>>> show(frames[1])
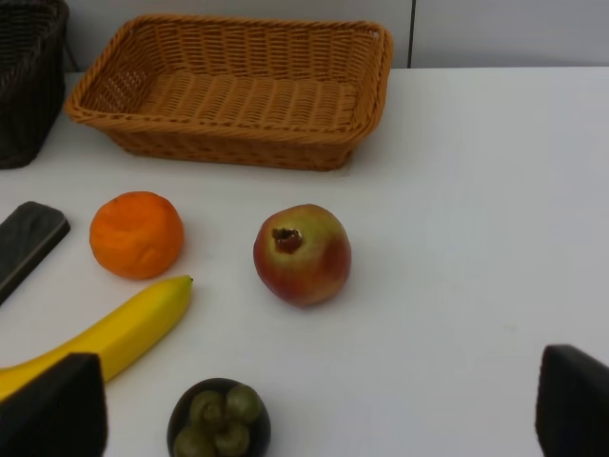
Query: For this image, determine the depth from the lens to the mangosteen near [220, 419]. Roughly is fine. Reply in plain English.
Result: The mangosteen near [220, 419] appears at a camera distance of 13 inches.
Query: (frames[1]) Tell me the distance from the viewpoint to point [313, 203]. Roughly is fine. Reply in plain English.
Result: The estimated depth of point [313, 203] from the camera is 21 inches.
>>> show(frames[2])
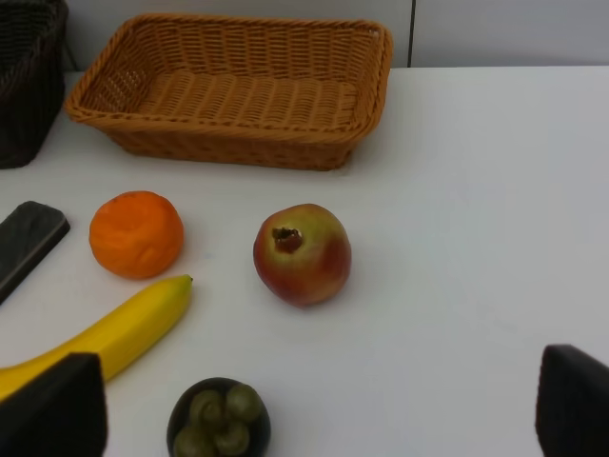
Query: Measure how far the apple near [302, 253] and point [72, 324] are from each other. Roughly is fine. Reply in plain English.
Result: In the real scene, the apple near [302, 253] and point [72, 324] are separated by 8 inches, point to point.
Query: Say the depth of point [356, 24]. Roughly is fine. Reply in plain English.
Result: In this image, the depth of point [356, 24] is roughly 24 inches.
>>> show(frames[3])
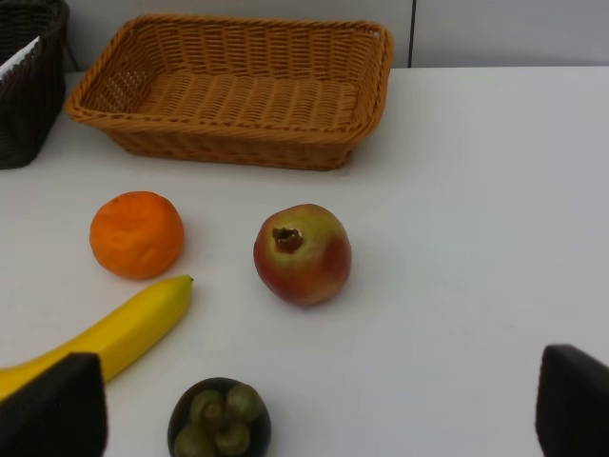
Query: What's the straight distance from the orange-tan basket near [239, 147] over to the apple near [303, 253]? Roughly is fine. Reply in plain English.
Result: The distance of the orange-tan basket near [239, 147] from the apple near [303, 253] is about 7 inches.
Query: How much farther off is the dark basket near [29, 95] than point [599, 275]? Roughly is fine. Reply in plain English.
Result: The difference in camera distance, the dark basket near [29, 95] minus point [599, 275], is 5 inches.
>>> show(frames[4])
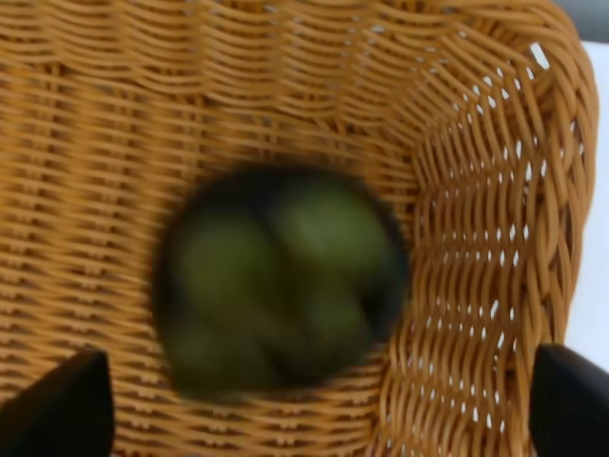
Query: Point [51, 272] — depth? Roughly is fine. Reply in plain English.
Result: The depth at point [51, 272] is 9 inches.
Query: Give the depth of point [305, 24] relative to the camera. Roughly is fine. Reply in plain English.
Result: The image puts point [305, 24] at a depth of 8 inches.
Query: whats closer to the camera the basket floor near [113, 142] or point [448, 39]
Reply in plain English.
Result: From the camera's viewpoint, the closer of the basket floor near [113, 142] and point [448, 39] is point [448, 39].
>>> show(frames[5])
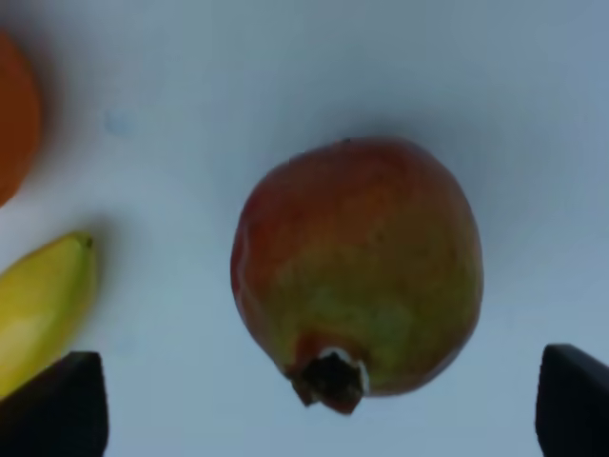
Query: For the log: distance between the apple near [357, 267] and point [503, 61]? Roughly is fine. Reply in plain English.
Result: The actual distance between the apple near [357, 267] and point [503, 61] is close to 4 inches.
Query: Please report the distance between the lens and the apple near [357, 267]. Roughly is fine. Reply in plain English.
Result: The depth at the apple near [357, 267] is 6 inches.
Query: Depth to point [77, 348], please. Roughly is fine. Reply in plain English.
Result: The distance from the camera to point [77, 348] is 10 inches.
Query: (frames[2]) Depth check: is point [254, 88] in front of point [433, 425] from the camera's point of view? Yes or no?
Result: No
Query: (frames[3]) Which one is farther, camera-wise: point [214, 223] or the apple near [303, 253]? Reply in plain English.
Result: Of point [214, 223] and the apple near [303, 253], the more remote from the camera is point [214, 223].
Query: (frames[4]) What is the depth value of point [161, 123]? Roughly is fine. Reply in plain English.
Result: From where the picture was taken, point [161, 123] is about 9 inches away.
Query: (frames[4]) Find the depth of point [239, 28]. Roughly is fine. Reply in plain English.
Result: Point [239, 28] lies at roughly 8 inches from the camera.
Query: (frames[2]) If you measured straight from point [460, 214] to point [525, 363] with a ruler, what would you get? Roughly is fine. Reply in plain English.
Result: The distance from point [460, 214] to point [525, 363] is 6 inches.
